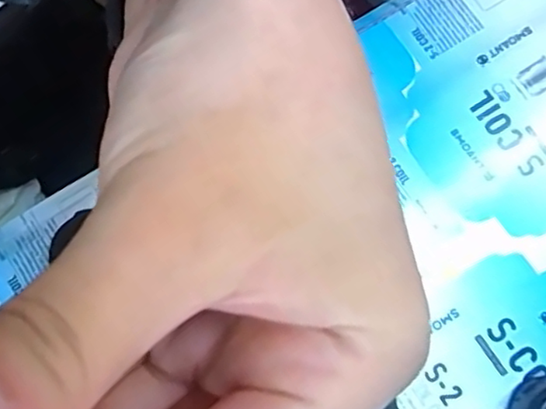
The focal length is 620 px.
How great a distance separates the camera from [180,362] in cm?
11.4

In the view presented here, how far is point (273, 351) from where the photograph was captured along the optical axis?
0.314ft

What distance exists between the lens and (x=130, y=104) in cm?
9.2

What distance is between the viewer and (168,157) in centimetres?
8.6

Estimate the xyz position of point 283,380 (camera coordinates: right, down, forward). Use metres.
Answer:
(0.001, 0.025, 0.093)

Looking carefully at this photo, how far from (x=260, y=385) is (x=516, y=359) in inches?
7.12

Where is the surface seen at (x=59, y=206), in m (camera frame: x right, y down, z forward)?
(-0.084, 0.001, 0.237)

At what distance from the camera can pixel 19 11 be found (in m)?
0.30

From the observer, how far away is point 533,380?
0.806ft

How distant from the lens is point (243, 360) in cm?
9.8

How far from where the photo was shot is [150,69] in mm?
92

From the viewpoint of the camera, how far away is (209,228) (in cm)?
8.4

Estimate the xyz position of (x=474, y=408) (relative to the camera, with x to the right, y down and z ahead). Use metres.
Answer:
(0.072, 0.074, 0.243)
